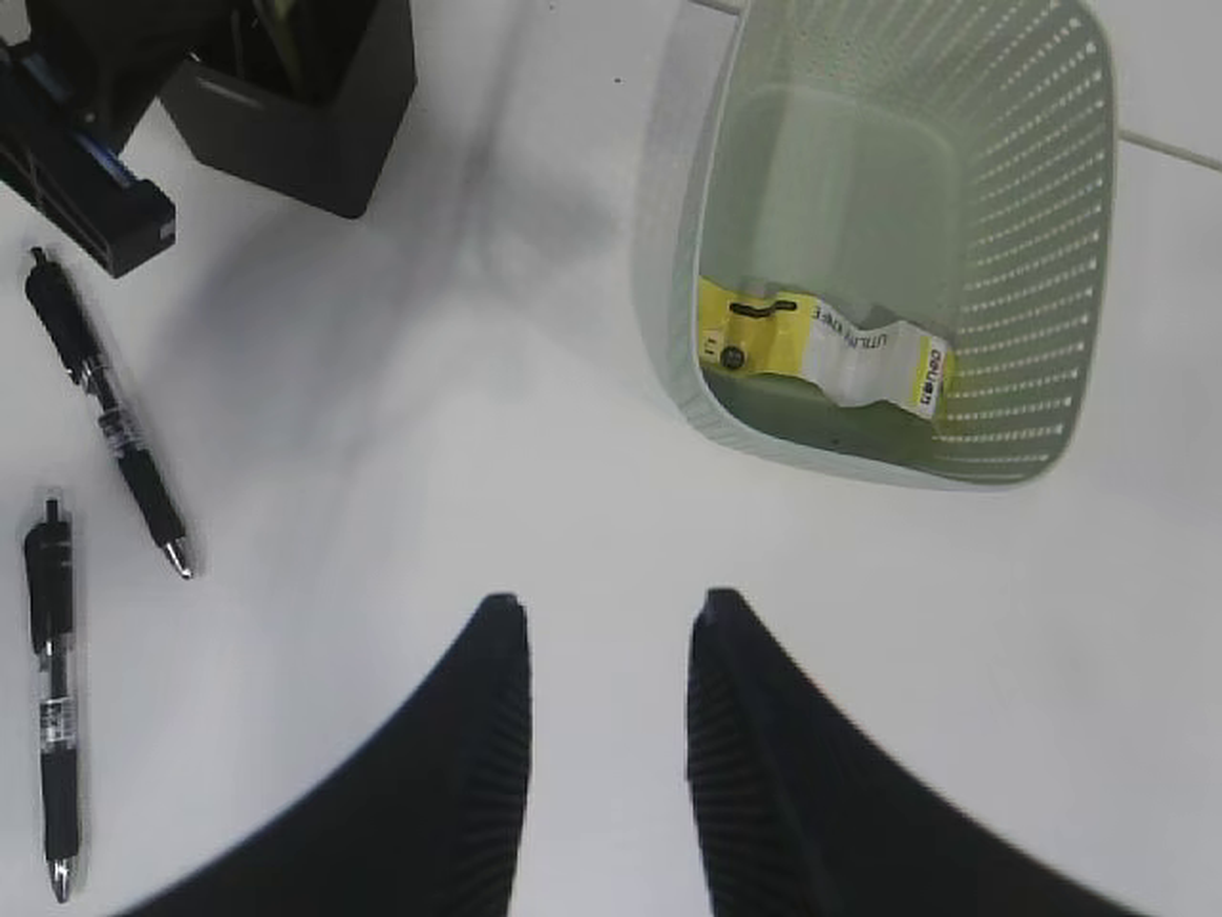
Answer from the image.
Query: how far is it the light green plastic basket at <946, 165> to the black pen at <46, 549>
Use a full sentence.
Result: Going straight from the light green plastic basket at <946, 165> to the black pen at <46, 549> covers 0.425m.
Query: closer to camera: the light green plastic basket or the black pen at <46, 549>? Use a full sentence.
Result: Of the two, the light green plastic basket and the black pen at <46, 549>, the one nearest the camera is the black pen.
